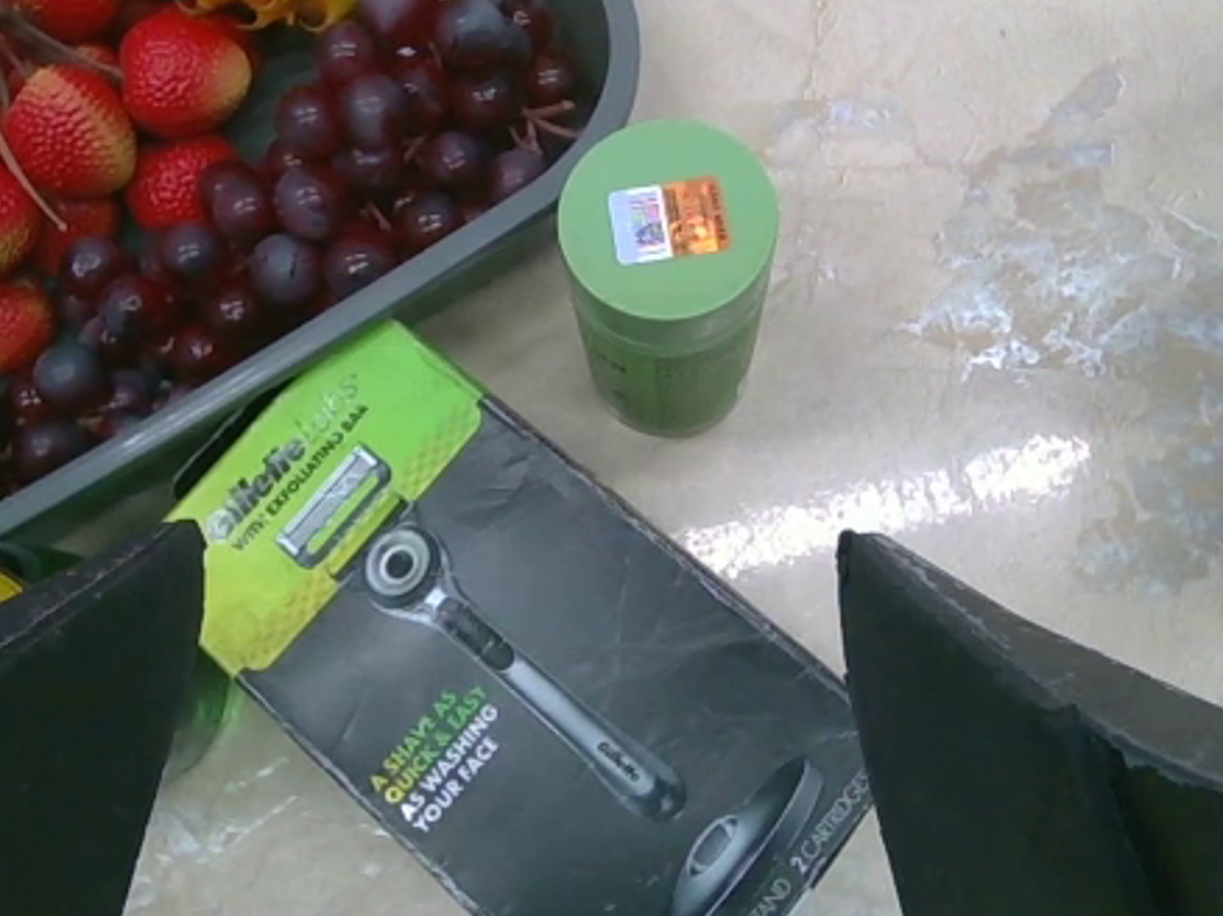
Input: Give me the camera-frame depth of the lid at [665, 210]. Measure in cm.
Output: approximately 24.2 centimetres
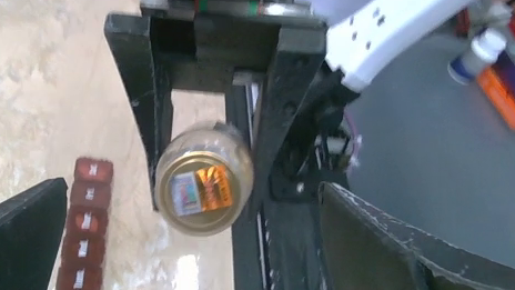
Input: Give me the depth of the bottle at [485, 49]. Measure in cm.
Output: approximately 72.5 centimetres
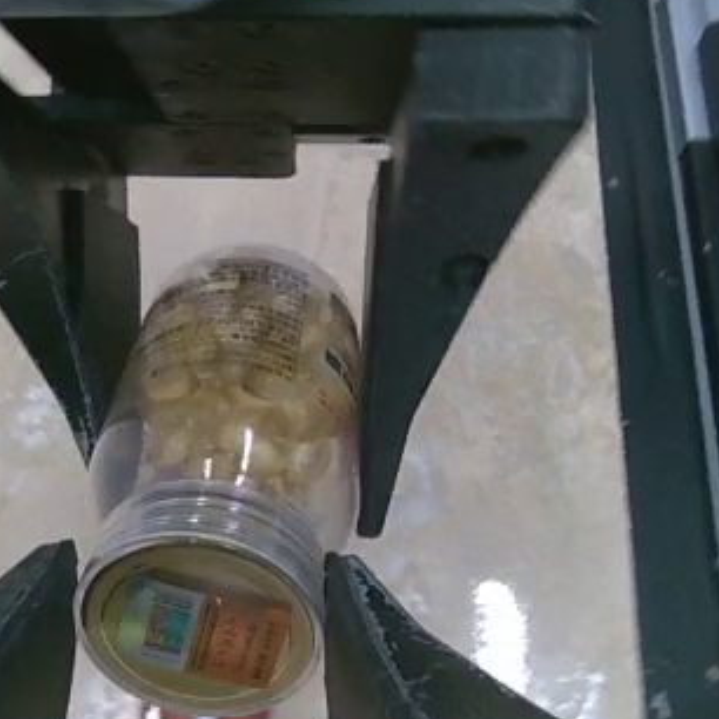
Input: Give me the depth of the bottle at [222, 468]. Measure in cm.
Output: approximately 15.0 centimetres
